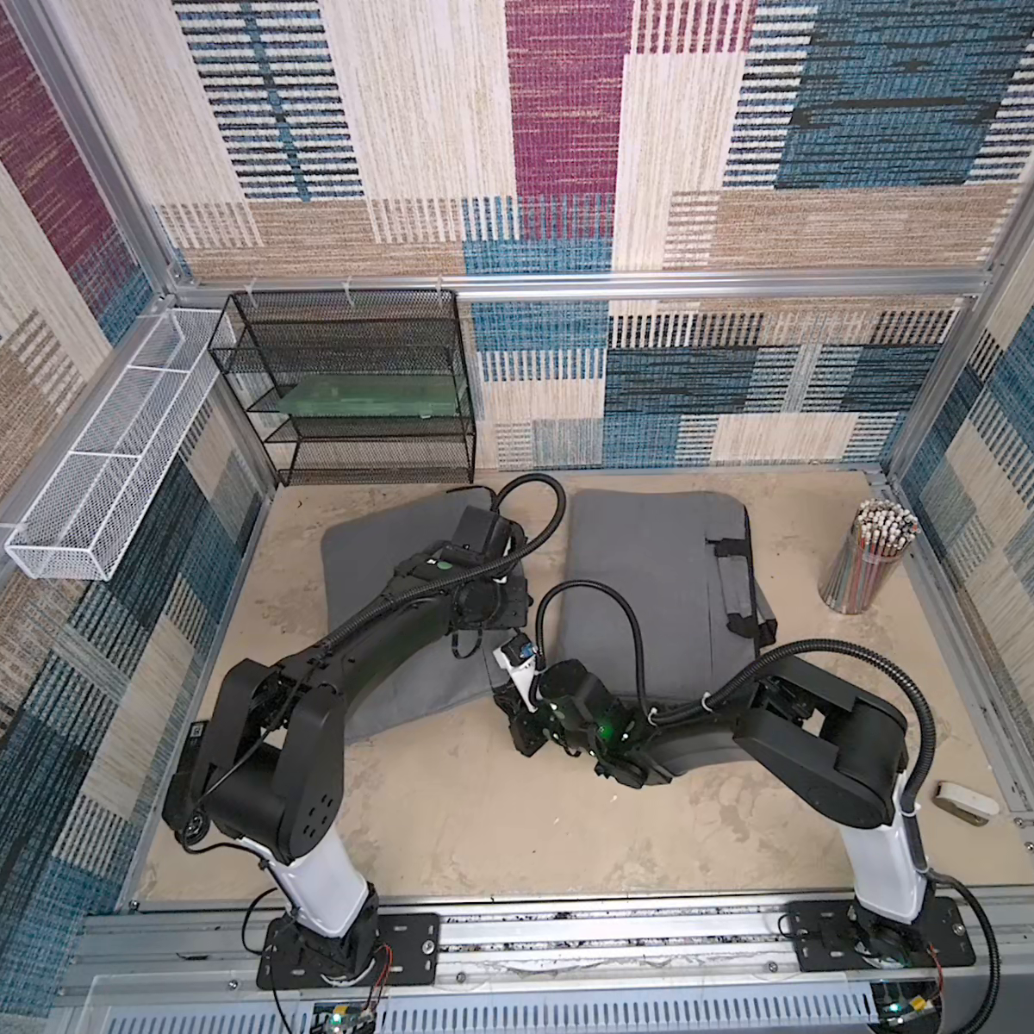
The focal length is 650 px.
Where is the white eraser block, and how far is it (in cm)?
(972, 806), 81.7 cm
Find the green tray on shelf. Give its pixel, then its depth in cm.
(375, 397), 95.1 cm
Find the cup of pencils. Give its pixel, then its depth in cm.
(881, 532), 90.0 cm
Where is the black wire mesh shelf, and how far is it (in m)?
(344, 386), 0.996 m
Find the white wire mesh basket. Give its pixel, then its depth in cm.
(75, 524), 71.3 cm
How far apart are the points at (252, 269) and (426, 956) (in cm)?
93.2
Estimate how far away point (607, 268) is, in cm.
96.5
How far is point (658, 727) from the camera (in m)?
0.675
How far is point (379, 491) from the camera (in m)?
1.214
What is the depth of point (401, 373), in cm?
110.4
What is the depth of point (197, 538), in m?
1.032
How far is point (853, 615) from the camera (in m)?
1.034
